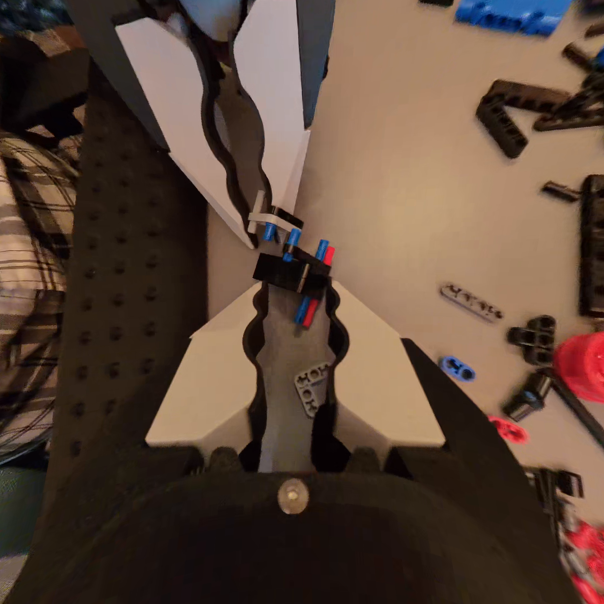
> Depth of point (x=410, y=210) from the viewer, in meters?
0.160 m
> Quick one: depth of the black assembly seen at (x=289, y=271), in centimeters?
14.5 cm
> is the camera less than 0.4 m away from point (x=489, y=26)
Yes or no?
Yes
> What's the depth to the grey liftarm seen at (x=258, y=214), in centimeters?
14.0 cm
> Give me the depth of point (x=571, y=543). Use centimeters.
11.1 cm
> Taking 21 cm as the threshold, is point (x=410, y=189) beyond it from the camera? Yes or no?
No
